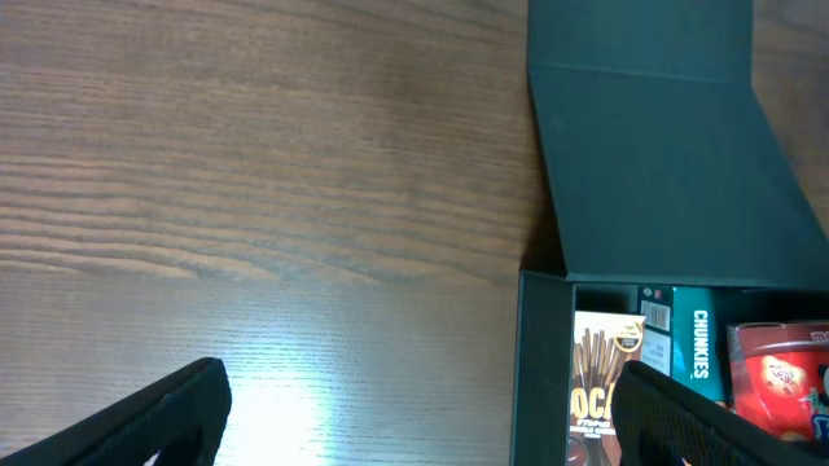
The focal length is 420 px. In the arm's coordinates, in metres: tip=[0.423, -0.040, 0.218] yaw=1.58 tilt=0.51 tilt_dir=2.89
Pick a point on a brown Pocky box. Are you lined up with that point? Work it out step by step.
Brown Pocky box: at (605, 332)
Going straight down, the gripper lands at: (373, 286)
Error right in the image ≈ 0.168 m
Error up in the image ≈ -0.030 m
Image right, in the arm's axes = (cos(yaw), sin(yaw)) = (cos(1.58), sin(1.58)) = (-0.009, 1.000)
Image up, in the arm's axes = (-sin(yaw), cos(yaw)) = (-1.000, -0.009)
Move = error right · image right + error up · image up = 0.168 · (-0.009, 1.000) + (-0.030) · (-1.000, -0.009) = (0.028, 0.168) m
Target = tip + move = (0.423, -0.040) + (0.028, 0.168) = (0.451, 0.128) m
Length of the move = √(0.028² + 0.168²) = 0.170 m
Lined up (within 0.02 m)? 0.170 ≥ 0.02, so no
